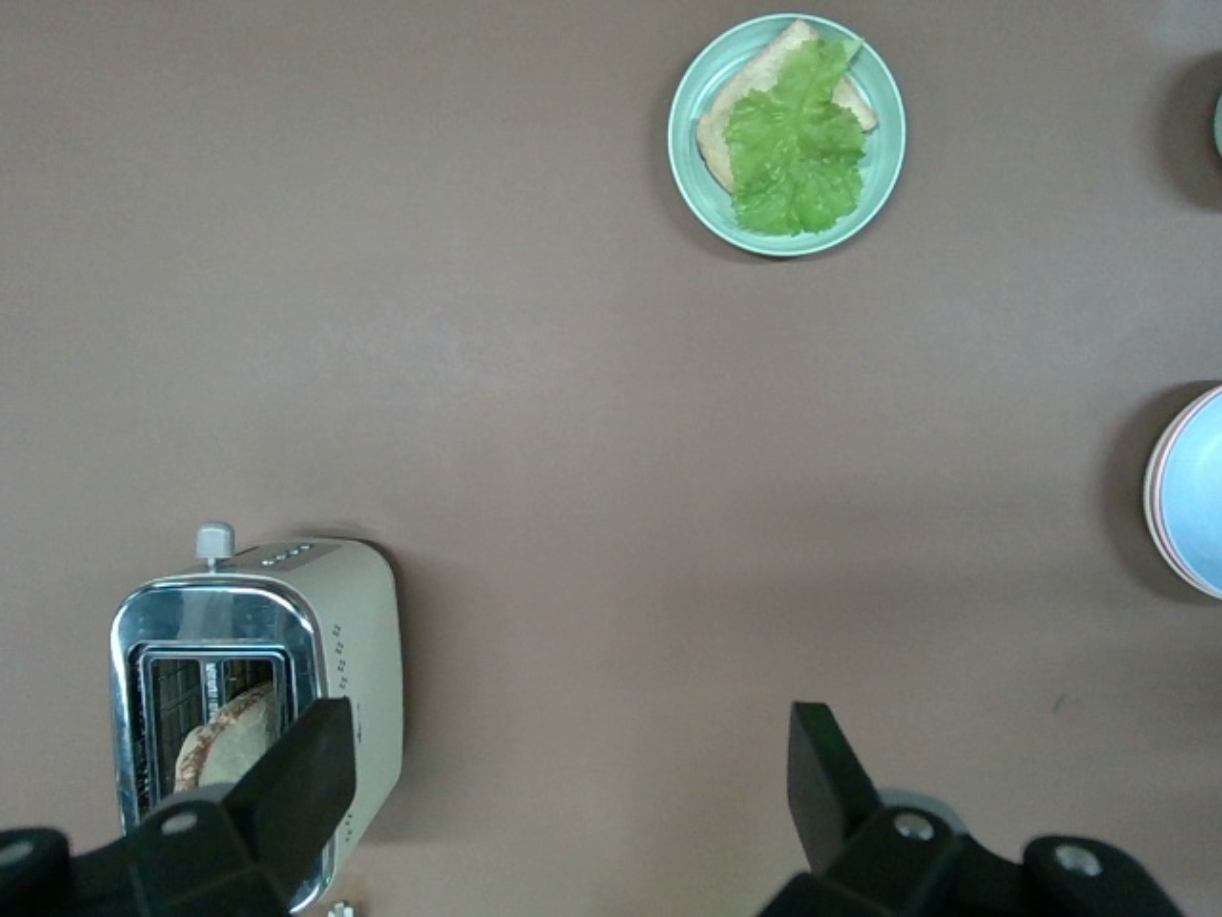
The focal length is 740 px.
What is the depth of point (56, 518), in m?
0.68
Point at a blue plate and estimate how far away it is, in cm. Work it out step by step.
Location: (1186, 467)
Edges: (1186, 409), (1186, 577)
Apparent span = 577 - 409 = 168 px
Real span: about 14.4 cm
Depth = focal length * real span / apparent span = 740 * 14.4 / 168 = 63.4 cm
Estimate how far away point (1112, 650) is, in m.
0.67
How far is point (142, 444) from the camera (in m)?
0.67
